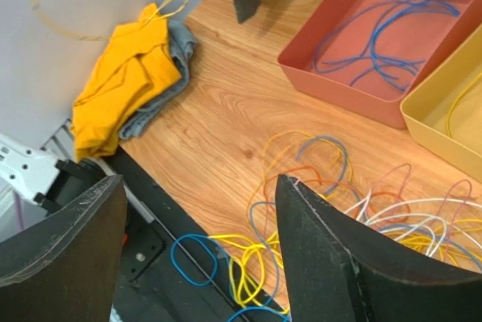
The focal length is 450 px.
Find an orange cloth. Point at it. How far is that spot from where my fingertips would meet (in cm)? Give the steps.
Where the fingertips would meet: pixel (197, 187), depth ≈ 14.9 cm
Orange cloth: pixel (127, 79), depth ≈ 74.3 cm
Forward = object depth − fingertip depth = 74.3 − 14.9 = 59.4 cm
Right of the fingertips ≈ -11.9 cm
Down from the fingertips ≈ -11.0 cm
Total distance = √(forward² + right² + down²) = √(59.4² + (-11.9)² + (-11.0)²) = 61.6 cm
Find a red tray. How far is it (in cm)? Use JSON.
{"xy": [334, 90], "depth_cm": 53.8}
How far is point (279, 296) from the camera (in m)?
0.486
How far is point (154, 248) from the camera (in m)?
0.602
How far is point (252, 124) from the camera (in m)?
0.636
